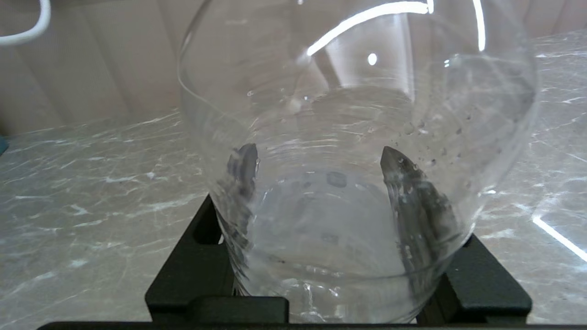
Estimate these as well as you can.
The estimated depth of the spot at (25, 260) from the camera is 22.2 cm.
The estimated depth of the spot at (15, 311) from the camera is 18.9 cm.
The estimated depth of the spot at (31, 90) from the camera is 32.2 cm.
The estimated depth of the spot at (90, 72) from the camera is 32.8 cm.
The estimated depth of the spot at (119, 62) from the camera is 33.2 cm.
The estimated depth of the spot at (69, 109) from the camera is 34.5 cm.
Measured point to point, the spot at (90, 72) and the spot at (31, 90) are 6.3 cm apart.
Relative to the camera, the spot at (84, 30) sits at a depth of 30.4 cm.
